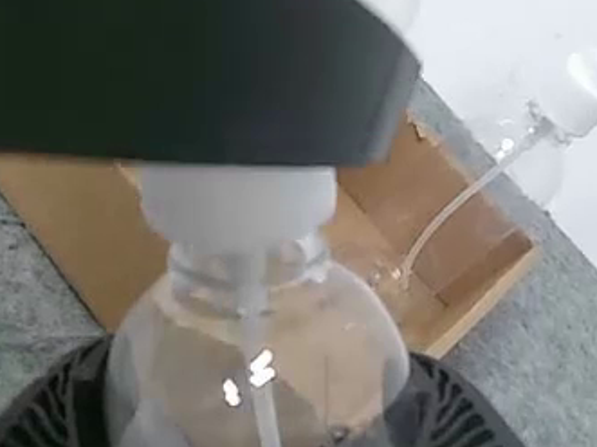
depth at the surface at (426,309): 343 mm
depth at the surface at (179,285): 108 mm
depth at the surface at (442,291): 343 mm
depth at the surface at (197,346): 106 mm
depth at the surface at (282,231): 100 mm
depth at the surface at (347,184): 362 mm
